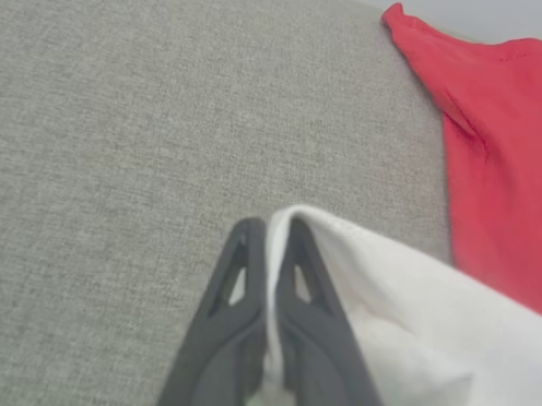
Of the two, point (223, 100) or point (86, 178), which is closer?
point (86, 178)

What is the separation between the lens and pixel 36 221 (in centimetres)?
16.5

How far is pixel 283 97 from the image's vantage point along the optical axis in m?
0.242

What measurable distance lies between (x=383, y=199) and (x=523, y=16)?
43.2 centimetres

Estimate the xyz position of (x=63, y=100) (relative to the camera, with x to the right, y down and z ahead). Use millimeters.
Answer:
(-79, -39, 204)

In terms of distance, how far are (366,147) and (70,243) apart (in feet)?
0.418

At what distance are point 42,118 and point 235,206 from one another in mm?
78

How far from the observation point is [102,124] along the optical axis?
7.89 inches

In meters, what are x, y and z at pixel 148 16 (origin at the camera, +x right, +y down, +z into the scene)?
(-0.061, -0.092, 0.263)

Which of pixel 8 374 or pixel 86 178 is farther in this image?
pixel 86 178

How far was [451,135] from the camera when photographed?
0.254m

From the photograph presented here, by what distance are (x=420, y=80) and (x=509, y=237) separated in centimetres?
11.3

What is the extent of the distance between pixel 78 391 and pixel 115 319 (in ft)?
0.071

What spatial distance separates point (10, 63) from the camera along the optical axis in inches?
8.35

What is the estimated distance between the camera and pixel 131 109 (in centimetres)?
21.0

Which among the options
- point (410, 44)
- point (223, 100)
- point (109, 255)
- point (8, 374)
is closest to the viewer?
point (8, 374)

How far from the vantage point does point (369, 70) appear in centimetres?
28.5

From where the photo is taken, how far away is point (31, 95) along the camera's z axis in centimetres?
20.2

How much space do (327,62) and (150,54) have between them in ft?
0.301

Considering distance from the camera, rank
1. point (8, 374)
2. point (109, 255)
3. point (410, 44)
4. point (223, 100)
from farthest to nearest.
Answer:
point (410, 44)
point (223, 100)
point (109, 255)
point (8, 374)

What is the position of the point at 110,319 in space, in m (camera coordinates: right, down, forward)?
(-0.044, 0.032, 0.150)

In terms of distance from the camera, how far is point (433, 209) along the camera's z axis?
213 mm
